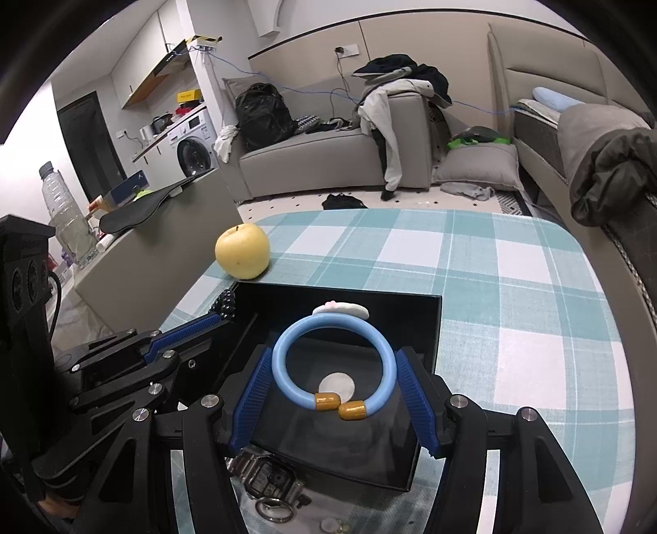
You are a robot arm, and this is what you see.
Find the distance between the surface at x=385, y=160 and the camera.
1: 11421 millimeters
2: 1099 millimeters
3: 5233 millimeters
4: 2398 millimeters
2: 1099 millimeters

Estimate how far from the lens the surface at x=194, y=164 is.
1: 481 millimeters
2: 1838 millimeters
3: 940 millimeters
2: 1838 millimeters

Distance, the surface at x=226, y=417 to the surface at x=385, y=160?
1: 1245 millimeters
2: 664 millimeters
1: 1245 millimeters

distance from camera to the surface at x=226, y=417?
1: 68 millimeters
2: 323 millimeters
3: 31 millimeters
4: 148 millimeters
1: 68 millimeters

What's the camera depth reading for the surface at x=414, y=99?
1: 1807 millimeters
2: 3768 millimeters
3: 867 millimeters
3: 867 millimeters

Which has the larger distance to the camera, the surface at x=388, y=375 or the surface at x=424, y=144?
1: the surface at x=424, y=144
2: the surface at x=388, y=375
1: the surface at x=424, y=144

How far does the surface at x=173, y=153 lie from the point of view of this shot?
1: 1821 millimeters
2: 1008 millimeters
1: 1821 millimeters

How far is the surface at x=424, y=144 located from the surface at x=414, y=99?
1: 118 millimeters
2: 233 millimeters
2: 233 millimeters

